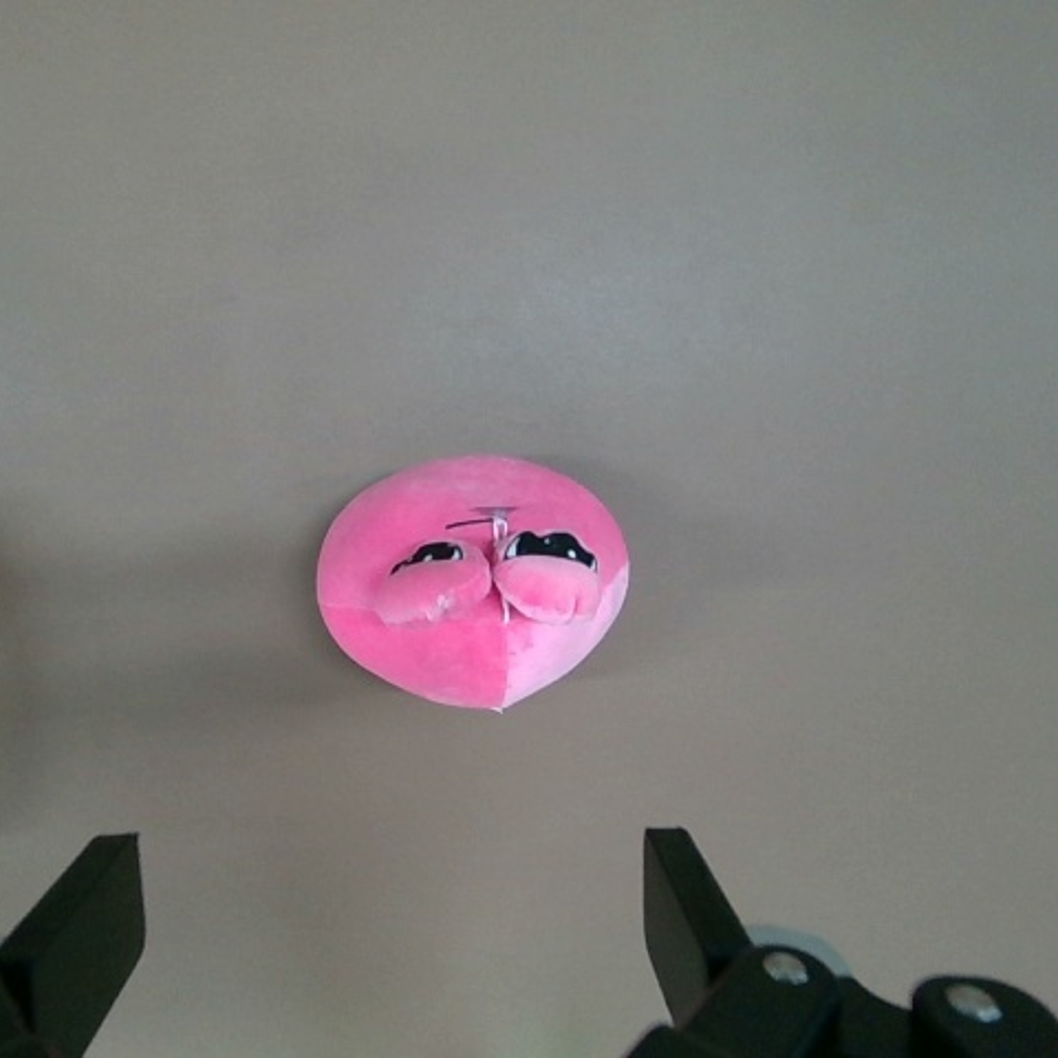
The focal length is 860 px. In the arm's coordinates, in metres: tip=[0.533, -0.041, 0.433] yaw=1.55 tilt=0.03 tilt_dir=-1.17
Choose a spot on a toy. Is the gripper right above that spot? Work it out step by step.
Toy: at (472, 571)
Spot straight below the gripper: (435, 596)
Offset right in the picture ≈ 0.018 m
Offset up in the picture ≈ 0.009 m
Picture right, in the arm's axes = (cos(yaw), sin(yaw)) = (cos(1.55), sin(1.55)) = (0.021, 1.000)
Picture up, in the arm's axes = (-sin(yaw), cos(yaw)) = (-1.000, 0.021)
Move = offset right * picture right + offset up * picture up = 0.018 * (0.021, 1.000) + 0.009 * (-1.000, 0.021) = (-0.009, 0.018) m
New position = tip + move = (0.533, -0.041) + (-0.009, 0.018) = (0.524, -0.023) m
Length of the move = sqrt((-0.009)^2 + 0.018^2) = 0.02012 m
Lined up (within 0.02 m)? 0.02012 >= 0.02, so no
